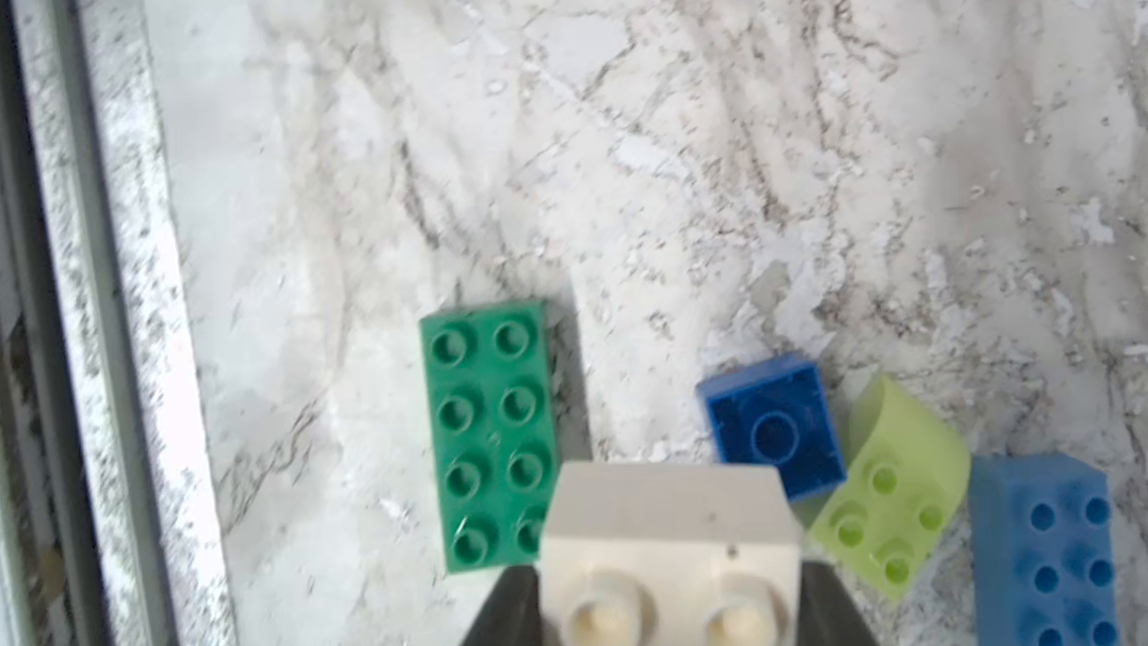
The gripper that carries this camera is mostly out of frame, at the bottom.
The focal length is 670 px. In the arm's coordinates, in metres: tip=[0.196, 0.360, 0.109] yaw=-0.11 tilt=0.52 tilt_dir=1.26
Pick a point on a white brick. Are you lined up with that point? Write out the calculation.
White brick: at (673, 627)
Spot straight below the gripper: (653, 610)
Offset right in the image ~ 0.000 m
Offset up in the image ~ 0.006 m, ignoring height (the point only appears below the landing spot because of the viewpoint)
Image right, in the arm's axes = (cos(yaw), sin(yaw)) = (cos(-0.11), sin(-0.11)) = (0.994, -0.110)
Image up, in the arm's axes = (-sin(yaw), cos(yaw)) = (0.110, 0.994)
Move = offset right * image right + offset up * image up = 0.000 * (0.994, -0.110) + 0.006 * (0.110, 0.994) = (0.001, 0.006) m
New position = tip + move = (0.196, 0.360) + (0.001, 0.006) = (0.197, 0.366) m
Distance to move = sqrt(0.001**2 + 0.006**2) = 0.006 m
Lined up (within 0.02 m)? 0.006 < 0.02, so yes
